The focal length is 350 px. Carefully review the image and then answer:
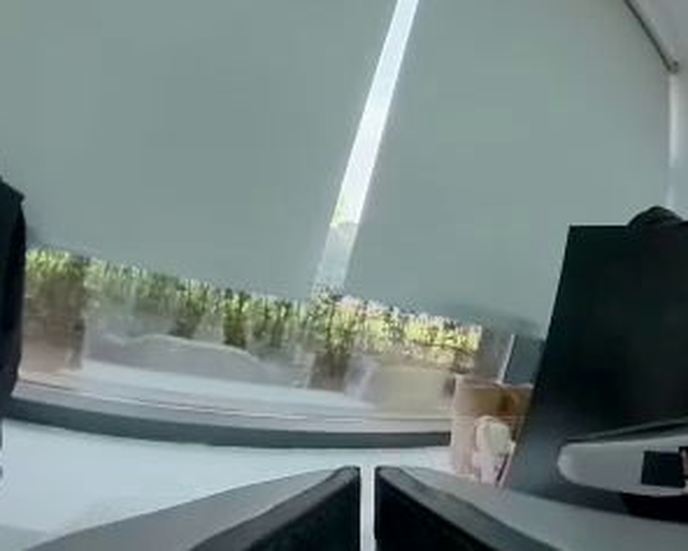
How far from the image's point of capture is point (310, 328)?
102.9 centimetres

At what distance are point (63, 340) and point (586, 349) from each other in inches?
43.08

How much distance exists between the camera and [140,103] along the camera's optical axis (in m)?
0.55

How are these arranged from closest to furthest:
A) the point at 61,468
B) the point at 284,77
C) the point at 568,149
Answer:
the point at 61,468 < the point at 284,77 < the point at 568,149

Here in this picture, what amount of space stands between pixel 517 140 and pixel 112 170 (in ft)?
3.22

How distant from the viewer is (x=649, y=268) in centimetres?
48.6

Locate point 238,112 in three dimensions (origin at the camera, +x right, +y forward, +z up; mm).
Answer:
(-202, 625, 310)

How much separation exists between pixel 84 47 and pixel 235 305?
652 mm

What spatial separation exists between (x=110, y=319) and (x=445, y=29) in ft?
3.53

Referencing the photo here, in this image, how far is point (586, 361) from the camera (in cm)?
55.8

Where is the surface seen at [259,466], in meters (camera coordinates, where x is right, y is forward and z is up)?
(-0.185, 0.677, -0.404)

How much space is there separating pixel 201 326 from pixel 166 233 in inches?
12.14

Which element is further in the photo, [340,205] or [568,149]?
[568,149]

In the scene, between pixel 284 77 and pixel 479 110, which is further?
pixel 479 110

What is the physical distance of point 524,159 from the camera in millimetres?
918

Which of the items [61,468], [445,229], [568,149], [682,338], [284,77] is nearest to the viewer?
[682,338]

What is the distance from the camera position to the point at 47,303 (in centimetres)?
64.3

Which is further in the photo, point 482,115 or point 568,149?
point 568,149

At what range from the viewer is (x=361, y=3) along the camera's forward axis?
69.3cm

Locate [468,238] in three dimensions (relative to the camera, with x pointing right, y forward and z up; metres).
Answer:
(0.313, 0.847, 0.096)

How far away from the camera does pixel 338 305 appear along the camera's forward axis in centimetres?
105.2

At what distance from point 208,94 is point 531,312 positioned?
3.327 ft

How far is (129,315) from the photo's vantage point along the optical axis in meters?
0.74
